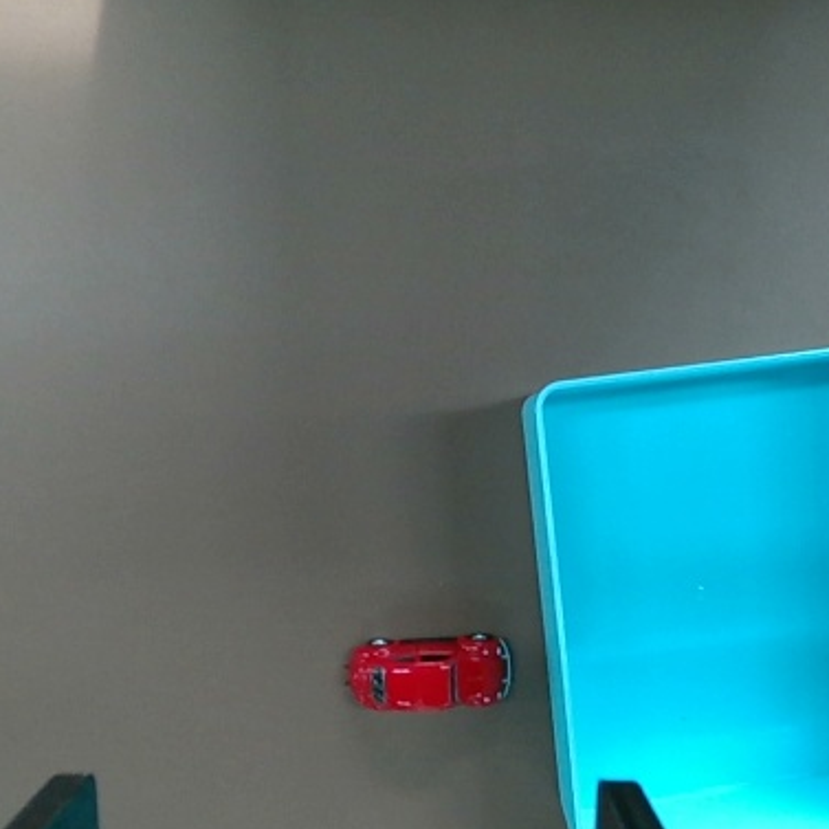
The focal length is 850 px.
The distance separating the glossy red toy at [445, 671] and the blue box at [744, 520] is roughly 0.229 m.
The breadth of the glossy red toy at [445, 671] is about 0.045 m.
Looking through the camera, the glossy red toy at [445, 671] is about 0.547 m away.
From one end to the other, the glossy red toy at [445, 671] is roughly 0.106 m.
